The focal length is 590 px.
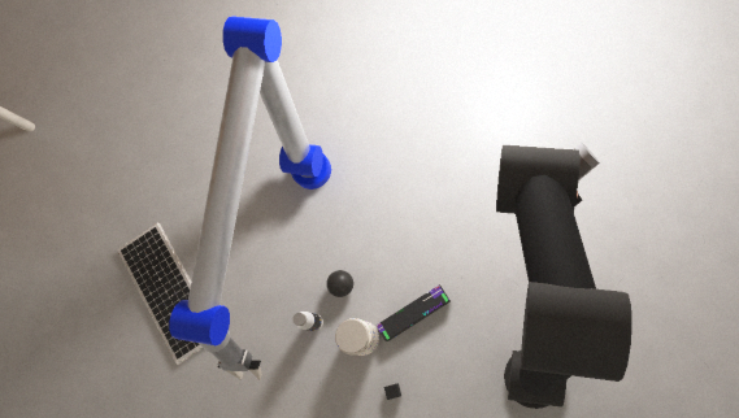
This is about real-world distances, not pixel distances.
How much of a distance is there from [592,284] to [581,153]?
1.422 ft

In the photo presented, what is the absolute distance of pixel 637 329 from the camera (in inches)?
51.74

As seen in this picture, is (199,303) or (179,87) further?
(179,87)

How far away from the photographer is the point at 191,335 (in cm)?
115.6

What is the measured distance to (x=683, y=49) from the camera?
1458mm

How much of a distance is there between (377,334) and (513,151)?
0.70 meters

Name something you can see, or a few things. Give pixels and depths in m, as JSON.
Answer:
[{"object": "jar", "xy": [356, 336], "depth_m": 1.335}, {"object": "keyboard", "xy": [160, 283], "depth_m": 1.582}, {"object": "ball", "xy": [339, 283], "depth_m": 1.428}, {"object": "box", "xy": [413, 313], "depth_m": 1.399}]

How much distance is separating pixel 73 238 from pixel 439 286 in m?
1.02

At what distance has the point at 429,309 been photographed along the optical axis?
1.39 metres

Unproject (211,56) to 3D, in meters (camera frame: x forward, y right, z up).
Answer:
(1.746, -0.443, 0.429)

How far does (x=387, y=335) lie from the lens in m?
1.40

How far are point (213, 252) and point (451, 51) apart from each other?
0.84 meters

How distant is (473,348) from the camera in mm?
1384

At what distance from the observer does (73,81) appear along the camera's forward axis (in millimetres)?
1822

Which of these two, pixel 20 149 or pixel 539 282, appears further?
pixel 20 149

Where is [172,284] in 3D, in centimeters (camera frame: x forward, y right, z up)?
(157.4, -50.7, -19.9)

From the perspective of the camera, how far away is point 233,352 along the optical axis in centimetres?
125.4
